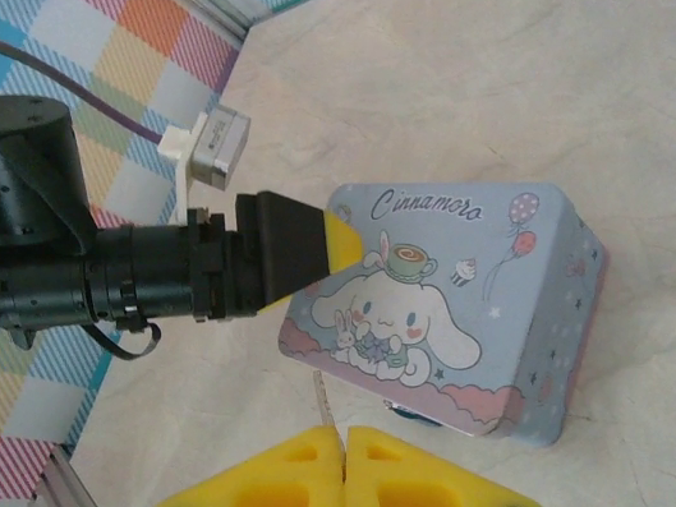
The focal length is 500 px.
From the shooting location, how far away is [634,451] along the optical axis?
24.6 centimetres

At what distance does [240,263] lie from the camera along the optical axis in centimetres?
26.3

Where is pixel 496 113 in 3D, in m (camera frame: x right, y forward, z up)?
(0.122, 0.390, 0.108)

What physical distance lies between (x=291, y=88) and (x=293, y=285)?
0.438 meters

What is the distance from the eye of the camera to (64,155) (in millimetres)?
241

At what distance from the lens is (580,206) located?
0.315m

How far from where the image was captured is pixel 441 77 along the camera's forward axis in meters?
0.449

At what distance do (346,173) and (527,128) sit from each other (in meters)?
0.181

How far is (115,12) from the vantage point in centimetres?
74.2

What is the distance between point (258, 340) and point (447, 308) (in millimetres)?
269

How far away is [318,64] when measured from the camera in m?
0.610

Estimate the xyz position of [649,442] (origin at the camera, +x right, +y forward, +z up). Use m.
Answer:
(0.153, 0.243, -0.093)

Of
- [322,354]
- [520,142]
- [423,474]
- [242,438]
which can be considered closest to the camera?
[423,474]

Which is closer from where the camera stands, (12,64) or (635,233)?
(635,233)

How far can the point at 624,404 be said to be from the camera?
25.7 cm

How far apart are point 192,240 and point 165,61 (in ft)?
2.107

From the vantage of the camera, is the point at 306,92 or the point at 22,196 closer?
the point at 22,196
